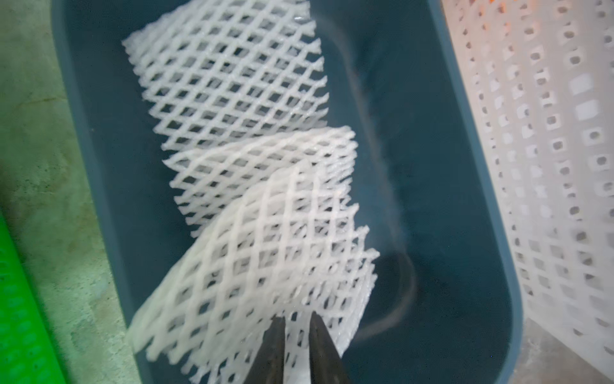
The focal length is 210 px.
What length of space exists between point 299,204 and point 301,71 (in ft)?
0.269

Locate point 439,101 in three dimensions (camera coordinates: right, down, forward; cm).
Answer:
(6.7, -4.4, 10.2)

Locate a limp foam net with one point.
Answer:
(265, 259)

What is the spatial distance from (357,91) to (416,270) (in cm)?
12.5

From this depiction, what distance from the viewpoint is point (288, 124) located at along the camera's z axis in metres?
0.129

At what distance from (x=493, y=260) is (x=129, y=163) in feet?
0.564

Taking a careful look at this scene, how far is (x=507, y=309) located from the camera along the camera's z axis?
0.312 ft

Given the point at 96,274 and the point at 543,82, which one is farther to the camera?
the point at 96,274

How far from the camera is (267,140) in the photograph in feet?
0.321

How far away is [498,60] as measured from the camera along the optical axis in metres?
0.128

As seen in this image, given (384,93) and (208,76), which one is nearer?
(208,76)

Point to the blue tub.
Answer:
(432, 166)

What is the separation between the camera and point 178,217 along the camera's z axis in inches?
4.70

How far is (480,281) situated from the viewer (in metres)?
0.105

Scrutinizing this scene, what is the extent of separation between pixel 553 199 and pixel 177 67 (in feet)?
0.693

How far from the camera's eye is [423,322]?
5.44 inches

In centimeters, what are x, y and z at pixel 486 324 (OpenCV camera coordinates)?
(9.1, 5.7, 10.4)

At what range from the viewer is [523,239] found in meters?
0.140

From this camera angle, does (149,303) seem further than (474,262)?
No
